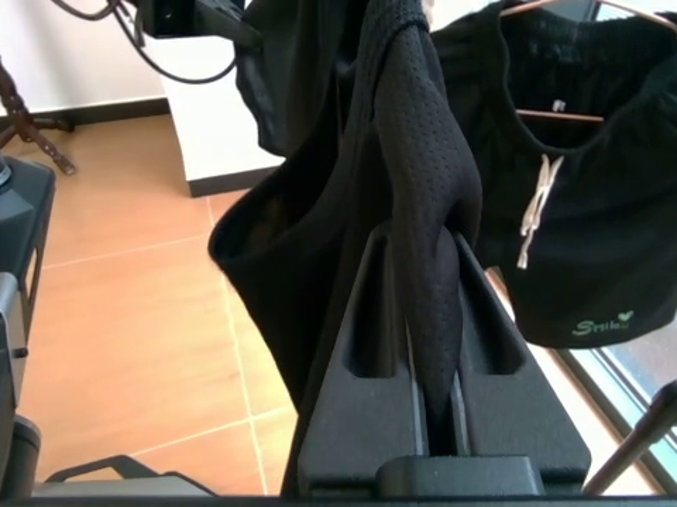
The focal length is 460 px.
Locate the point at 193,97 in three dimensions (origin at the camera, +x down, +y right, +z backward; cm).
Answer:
(-58.3, -54.0, -175.2)

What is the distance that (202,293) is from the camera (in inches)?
61.03

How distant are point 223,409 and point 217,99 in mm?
1147

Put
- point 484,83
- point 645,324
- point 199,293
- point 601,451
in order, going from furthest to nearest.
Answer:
point 199,293 > point 601,451 > point 645,324 > point 484,83

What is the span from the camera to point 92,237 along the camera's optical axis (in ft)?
5.786

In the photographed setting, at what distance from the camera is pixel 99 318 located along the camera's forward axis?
58.36 inches

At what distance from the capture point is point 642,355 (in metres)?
1.254

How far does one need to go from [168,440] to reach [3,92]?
1.696m

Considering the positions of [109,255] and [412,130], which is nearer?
[412,130]

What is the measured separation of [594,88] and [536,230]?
184mm

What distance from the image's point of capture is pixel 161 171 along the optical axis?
2.090 m

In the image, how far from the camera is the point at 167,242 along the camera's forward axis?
1.737 meters

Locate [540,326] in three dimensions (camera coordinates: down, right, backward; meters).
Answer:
(0.117, 0.323, -0.704)

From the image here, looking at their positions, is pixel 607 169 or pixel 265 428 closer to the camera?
pixel 607 169

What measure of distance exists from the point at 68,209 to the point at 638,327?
1974mm

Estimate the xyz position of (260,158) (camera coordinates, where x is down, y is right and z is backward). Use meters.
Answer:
(-0.401, -0.329, -1.956)

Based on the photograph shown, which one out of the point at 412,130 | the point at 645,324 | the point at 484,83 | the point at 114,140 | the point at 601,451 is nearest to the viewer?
the point at 412,130

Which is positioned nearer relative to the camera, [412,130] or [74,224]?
[412,130]

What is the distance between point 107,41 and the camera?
217.5 cm

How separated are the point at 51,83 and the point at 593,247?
248.2 cm

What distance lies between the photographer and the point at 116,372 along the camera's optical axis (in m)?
1.341

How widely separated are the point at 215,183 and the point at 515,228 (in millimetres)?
1585

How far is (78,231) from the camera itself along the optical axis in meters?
1.784
